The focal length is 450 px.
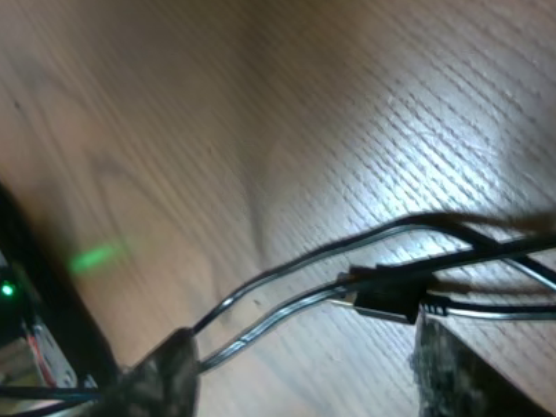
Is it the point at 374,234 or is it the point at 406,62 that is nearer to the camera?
the point at 406,62

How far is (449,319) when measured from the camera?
14.5 cm

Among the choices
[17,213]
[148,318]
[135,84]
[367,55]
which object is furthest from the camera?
[17,213]

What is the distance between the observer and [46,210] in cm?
39.2

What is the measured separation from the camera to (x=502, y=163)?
0.119m

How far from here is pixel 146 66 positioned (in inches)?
8.89

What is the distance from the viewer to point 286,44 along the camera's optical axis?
0.524ft

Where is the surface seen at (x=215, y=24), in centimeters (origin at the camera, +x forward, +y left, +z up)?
(18.2, 2.5, 7.5)

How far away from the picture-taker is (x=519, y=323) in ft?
0.423

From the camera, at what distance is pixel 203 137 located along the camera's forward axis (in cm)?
21.0

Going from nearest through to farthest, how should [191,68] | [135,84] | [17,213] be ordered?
1. [191,68]
2. [135,84]
3. [17,213]

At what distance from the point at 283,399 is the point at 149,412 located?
0.163m

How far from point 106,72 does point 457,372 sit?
0.243 m

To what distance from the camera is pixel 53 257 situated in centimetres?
41.7

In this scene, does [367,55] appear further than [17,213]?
No

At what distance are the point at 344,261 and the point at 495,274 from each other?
57 mm

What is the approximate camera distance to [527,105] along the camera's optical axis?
4.37 inches

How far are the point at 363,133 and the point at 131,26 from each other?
0.467 ft

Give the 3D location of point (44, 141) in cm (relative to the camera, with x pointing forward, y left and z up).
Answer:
(35.0, 17.9, 5.2)

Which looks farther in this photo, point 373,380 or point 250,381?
point 250,381

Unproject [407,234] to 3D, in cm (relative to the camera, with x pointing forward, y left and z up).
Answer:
(14.7, -4.3, -0.8)

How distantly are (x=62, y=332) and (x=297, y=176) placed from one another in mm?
308
